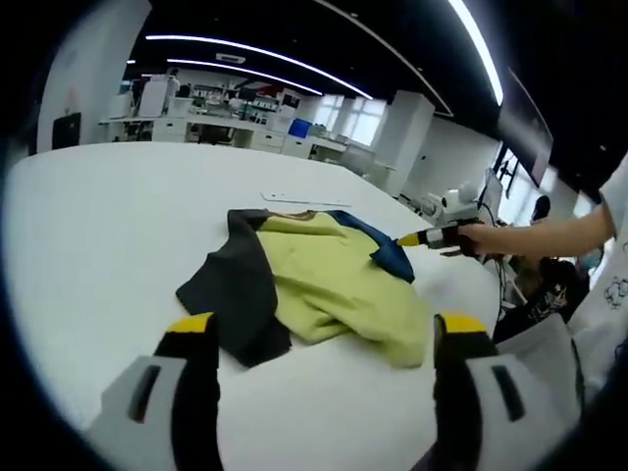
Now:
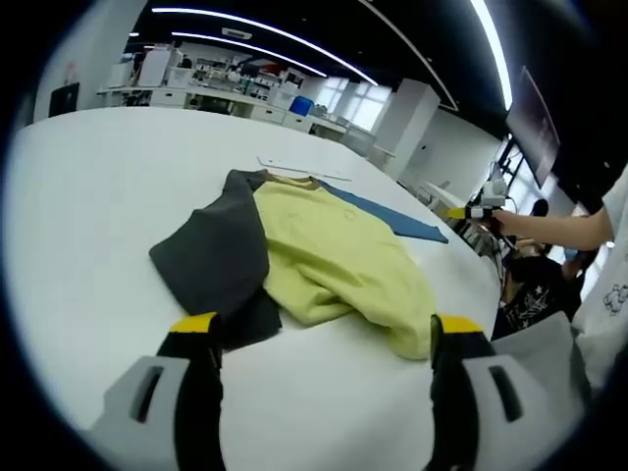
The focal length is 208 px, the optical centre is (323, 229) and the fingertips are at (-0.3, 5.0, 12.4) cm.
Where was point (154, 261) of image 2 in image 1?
[181, 300]
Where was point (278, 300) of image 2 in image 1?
[287, 325]
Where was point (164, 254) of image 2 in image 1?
[189, 294]
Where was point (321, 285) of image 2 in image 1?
[321, 310]
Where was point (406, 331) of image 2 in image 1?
[399, 344]
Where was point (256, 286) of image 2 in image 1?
[268, 315]
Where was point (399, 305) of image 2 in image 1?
[391, 322]
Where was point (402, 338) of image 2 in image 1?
[395, 349]
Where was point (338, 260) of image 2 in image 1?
[334, 288]
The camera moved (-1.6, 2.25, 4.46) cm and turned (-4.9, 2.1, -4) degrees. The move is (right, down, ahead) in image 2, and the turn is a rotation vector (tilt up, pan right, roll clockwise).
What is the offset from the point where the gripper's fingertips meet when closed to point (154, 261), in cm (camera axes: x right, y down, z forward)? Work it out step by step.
Match in image 1: (181, 300)
Lens distortion: too large to triangulate
Depth ≈ 14.7 cm
Right of the camera ≈ -16.1 cm
Down from the camera ≈ 3.0 cm
From the fingertips = (right, down, depth) - fingertips = (-16.1, 3.0, 14.7) - (-0.3, 5.0, 12.4) = (-15.8, -2.0, 2.3) cm
Between the fingers? no
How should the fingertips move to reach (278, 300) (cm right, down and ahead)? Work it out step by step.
Match in image 1: (287, 325)
Lens distortion: small
Without the rotation = (287, 325) rotated by (4.9, -2.1, 4) degrees = (275, 302)
Disparity in x = 275 - 278 = -3 px, too small to triangulate
Depth ≈ 18.5 cm
Right of the camera ≈ -4.3 cm
Down from the camera ≈ 6.7 cm
From the fingertips = (right, down, depth) - fingertips = (-4.3, 6.7, 18.5) - (-0.3, 5.0, 12.4) = (-4.0, 1.7, 6.1) cm
Between the fingers? no
